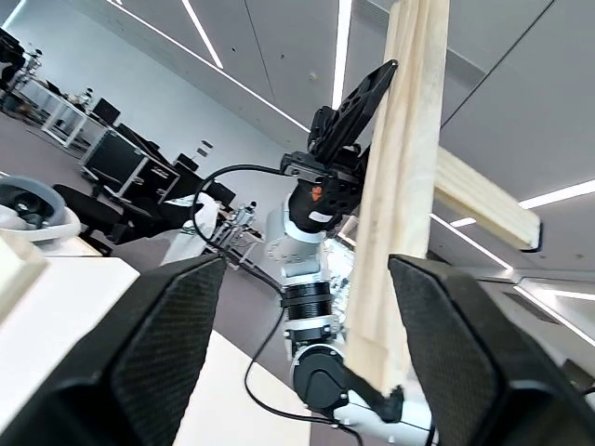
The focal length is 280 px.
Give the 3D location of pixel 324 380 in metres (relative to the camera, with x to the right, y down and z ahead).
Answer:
(0.023, 0.151, 0.311)

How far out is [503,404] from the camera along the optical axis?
49 mm

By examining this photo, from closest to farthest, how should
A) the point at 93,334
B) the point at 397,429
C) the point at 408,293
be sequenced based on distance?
1. the point at 93,334
2. the point at 408,293
3. the point at 397,429

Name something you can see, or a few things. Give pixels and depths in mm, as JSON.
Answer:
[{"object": "side bar", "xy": [482, 200], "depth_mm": 239}]

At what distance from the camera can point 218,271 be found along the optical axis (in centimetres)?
9.2

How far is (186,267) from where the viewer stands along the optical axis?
0.075m

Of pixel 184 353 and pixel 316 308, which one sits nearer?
pixel 184 353

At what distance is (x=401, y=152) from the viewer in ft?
0.635

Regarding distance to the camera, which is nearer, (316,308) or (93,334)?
(93,334)

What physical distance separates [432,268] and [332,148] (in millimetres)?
172

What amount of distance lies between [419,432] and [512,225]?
0.222m

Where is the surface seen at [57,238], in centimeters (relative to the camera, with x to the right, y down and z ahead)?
(-56.9, -1.2, 65.0)

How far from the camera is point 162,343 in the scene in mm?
61

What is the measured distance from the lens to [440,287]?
0.068 m

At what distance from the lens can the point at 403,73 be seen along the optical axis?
21.5 centimetres

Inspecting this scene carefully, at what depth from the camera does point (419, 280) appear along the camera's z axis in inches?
2.99

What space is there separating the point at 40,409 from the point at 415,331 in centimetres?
8.0

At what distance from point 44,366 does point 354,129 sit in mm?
484
